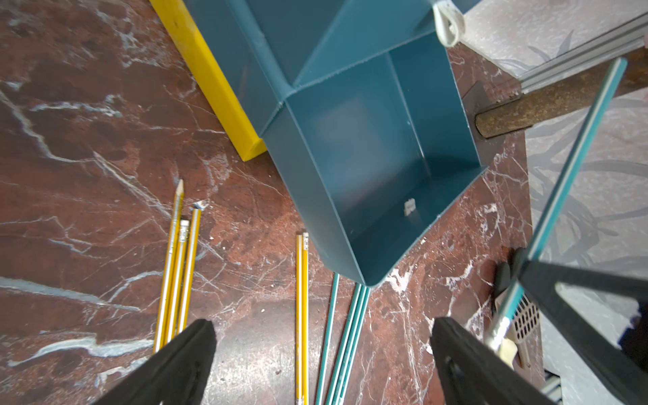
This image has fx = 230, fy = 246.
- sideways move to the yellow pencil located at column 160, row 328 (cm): 14.4 to the left
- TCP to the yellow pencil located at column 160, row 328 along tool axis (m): 0.070
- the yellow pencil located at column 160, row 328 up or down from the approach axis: down
